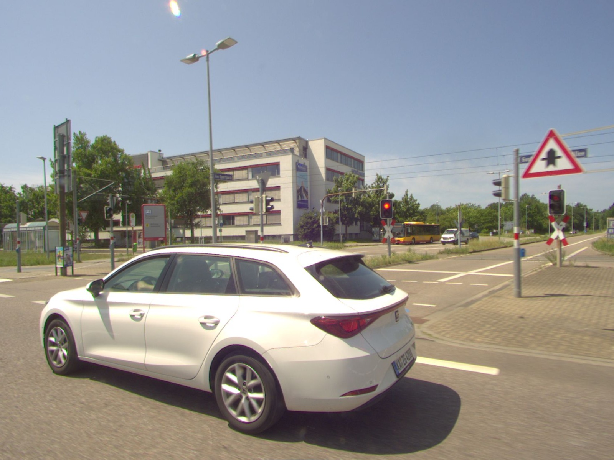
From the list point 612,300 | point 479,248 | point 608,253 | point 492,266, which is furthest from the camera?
point 479,248

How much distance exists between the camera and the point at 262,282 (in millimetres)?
3022

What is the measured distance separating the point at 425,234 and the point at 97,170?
46550 millimetres

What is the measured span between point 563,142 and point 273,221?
4710 cm

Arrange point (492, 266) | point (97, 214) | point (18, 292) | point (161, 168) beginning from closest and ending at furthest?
point (18, 292)
point (492, 266)
point (97, 214)
point (161, 168)

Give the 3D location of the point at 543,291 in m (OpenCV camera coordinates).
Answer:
(6.28, 1.57, 10.19)

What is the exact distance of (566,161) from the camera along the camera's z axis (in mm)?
5841

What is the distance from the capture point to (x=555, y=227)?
52.0 ft

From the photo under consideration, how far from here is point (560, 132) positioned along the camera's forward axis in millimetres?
6030

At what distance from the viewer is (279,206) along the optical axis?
169 feet

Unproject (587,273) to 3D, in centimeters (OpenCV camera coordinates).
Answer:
(959, 145, 1319)

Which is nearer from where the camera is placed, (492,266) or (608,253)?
(492,266)

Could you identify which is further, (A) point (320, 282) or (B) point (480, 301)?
(B) point (480, 301)

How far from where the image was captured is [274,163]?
52.0 m

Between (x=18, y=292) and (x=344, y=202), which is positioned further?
(x=344, y=202)

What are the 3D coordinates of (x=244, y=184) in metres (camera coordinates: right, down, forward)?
(-9.04, -6.30, 54.08)

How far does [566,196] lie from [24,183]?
71983mm

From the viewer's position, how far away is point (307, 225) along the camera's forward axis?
4932 cm

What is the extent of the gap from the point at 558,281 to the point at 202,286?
38.8ft

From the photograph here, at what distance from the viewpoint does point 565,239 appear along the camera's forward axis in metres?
15.5

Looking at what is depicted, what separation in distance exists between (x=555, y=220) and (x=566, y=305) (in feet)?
30.0

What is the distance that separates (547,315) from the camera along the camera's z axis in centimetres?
733

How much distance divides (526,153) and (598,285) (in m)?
4.81
